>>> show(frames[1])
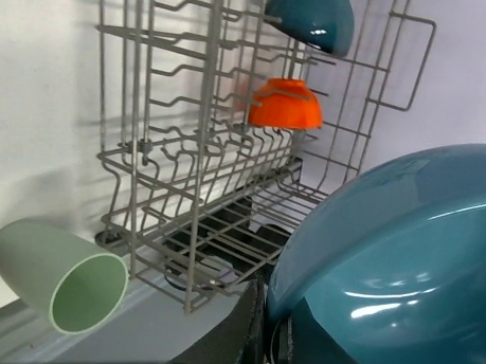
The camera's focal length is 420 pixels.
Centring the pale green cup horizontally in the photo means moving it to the right.
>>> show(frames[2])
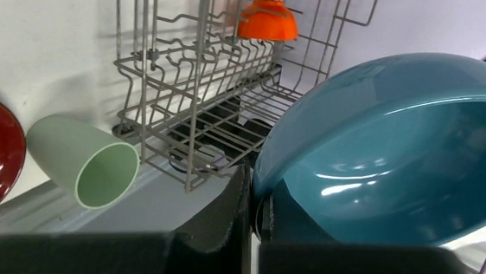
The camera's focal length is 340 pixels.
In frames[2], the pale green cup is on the left.
